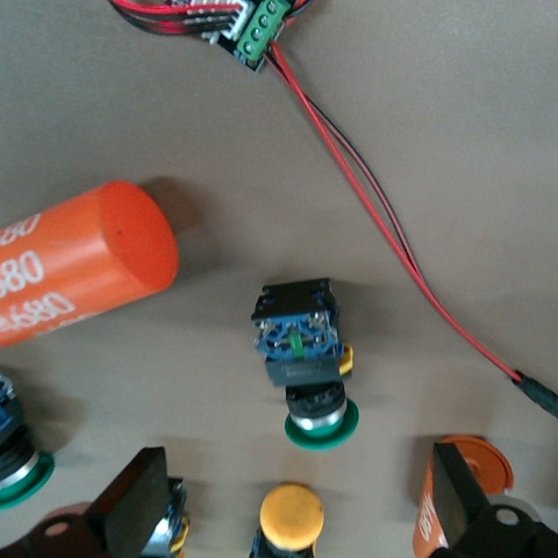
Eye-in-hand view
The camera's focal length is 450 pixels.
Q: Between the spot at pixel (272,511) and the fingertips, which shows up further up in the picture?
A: the fingertips
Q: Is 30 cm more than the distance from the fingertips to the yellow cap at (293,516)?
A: yes
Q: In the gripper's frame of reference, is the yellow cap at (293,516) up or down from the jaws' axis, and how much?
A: down by 8.7 cm
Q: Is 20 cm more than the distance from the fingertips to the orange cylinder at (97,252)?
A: yes
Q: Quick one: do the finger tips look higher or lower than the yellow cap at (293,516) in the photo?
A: higher
